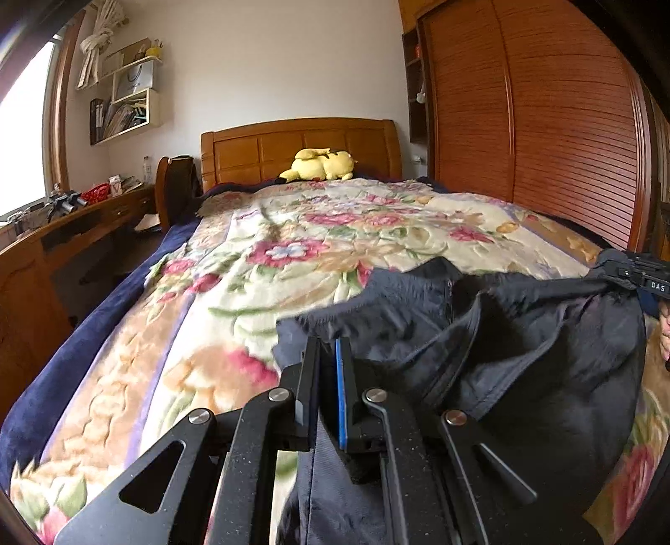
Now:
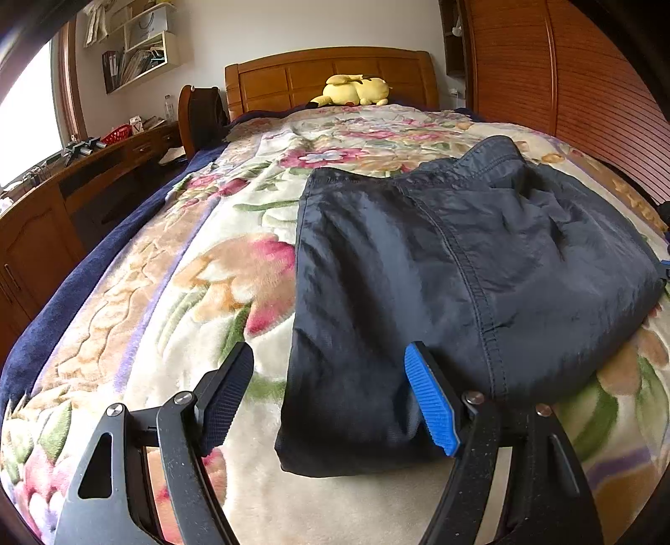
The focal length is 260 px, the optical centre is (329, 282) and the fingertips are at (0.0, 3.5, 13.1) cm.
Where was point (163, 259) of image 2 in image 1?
[150, 357]
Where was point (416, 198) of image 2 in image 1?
[367, 318]
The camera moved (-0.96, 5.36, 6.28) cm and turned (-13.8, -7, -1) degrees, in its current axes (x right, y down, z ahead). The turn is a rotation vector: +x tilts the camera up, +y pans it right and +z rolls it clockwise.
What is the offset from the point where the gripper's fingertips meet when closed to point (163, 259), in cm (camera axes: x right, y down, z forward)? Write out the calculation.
Same point in image 1: (150, 357)
Lens distortion: too large to triangulate
Depth by eye ≈ 27.7 cm
Right of the camera ≈ -20.7 cm
Down from the camera ≈ -2.9 cm
Offset = (right, down, depth) - fingertips = (-20.7, -2.9, 27.7) - (0.0, 3.5, 13.1) = (-20.7, -6.4, 14.6) cm
Between the fingers? no
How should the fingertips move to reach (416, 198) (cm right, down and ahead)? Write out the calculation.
Same point in image 1: (367, 318)
Lens distortion: too large to triangulate
Depth by eye ≈ 20.9 cm
Right of the camera ≈ 7.6 cm
Down from the camera ≈ -7.3 cm
Offset = (right, down, depth) - fingertips = (7.6, -7.3, 20.9) - (0.0, 3.5, 13.1) = (7.6, -10.8, 7.8) cm
Between the fingers? no
